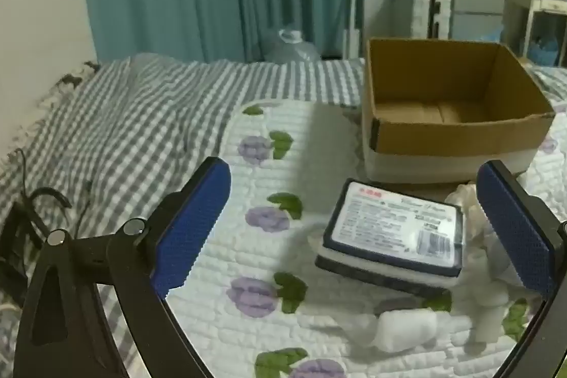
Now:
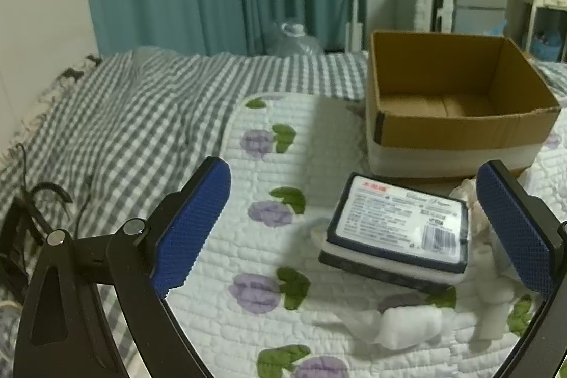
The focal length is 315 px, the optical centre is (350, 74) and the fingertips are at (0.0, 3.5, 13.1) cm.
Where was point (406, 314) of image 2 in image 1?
[402, 318]
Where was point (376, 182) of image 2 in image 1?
[371, 188]
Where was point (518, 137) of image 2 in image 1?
[513, 142]
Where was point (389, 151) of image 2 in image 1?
[385, 157]
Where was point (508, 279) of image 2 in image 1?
[503, 283]
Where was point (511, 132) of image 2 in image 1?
[506, 137]
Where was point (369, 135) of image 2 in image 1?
[365, 142]
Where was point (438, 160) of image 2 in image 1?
[433, 166]
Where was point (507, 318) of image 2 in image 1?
[502, 321]
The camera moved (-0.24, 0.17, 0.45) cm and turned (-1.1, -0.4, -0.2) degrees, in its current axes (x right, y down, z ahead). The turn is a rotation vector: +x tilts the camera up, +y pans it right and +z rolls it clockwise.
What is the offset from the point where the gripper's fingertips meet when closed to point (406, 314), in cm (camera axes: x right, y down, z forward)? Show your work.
Match in image 1: (402, 318)
Lens distortion: too large to triangulate
Depth by eye ~ 18.2 cm
Right of the camera ~ 4.2 cm
Down from the camera ~ 17.9 cm
From the fingertips = (right, down, depth) - fingertips = (4.2, 17.9, 18.2) - (0.0, 3.5, 13.1) = (4.2, 14.4, 5.1) cm
Would closing now pinch that exact spot? no
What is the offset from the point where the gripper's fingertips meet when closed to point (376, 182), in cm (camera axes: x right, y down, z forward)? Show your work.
Match in image 1: (371, 188)
Lens distortion: small
Without the rotation = (371, 188) rotated by (1.1, 0.4, 0.2) degrees = (373, 181)
Disparity in x = 373 - 376 = -3 px, too small to triangulate
Depth by eye ~ 26.8 cm
Right of the camera ~ 2.3 cm
Down from the camera ~ 9.6 cm
From the fingertips = (right, down, depth) - fingertips = (2.3, 9.6, 26.8) - (0.0, 3.5, 13.1) = (2.3, 6.1, 13.7) cm
Would closing now pinch that exact spot? no
